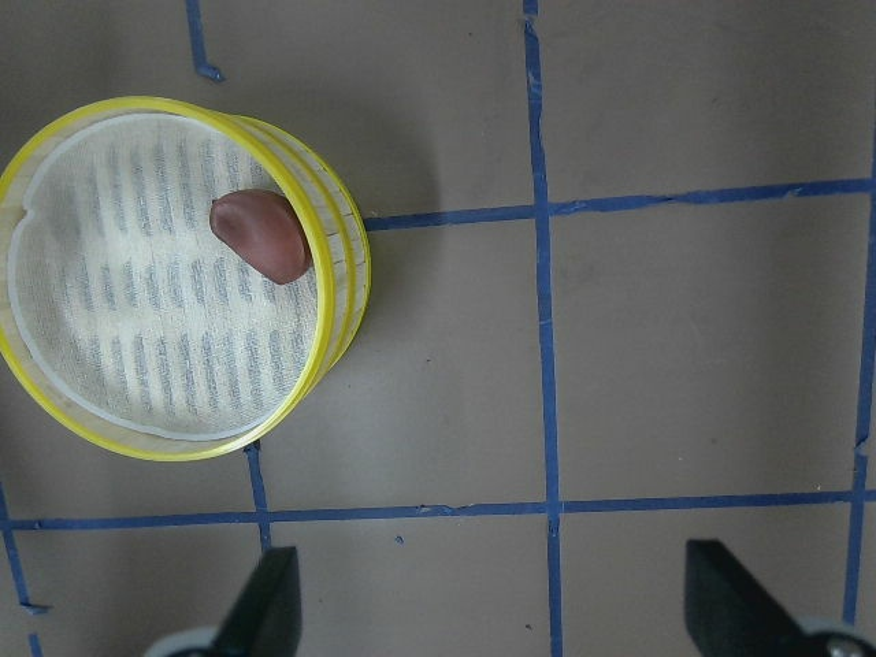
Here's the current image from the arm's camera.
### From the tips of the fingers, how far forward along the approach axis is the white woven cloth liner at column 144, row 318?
26.5 centimetres

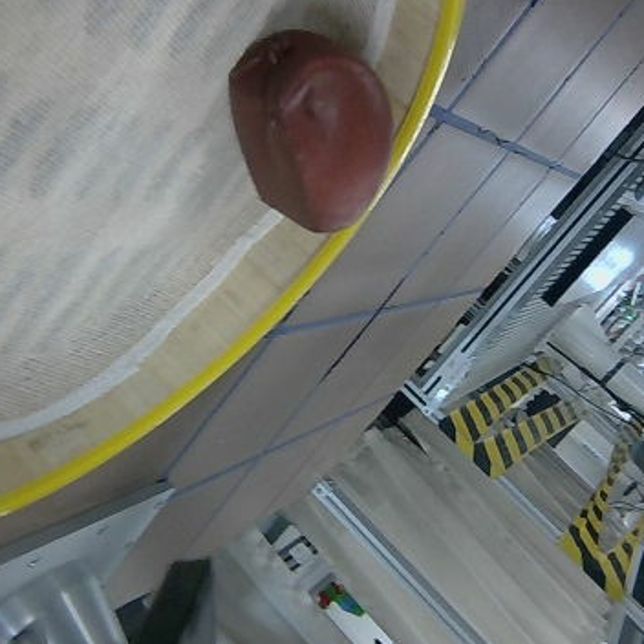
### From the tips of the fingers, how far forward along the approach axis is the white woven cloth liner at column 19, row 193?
6.5 centimetres

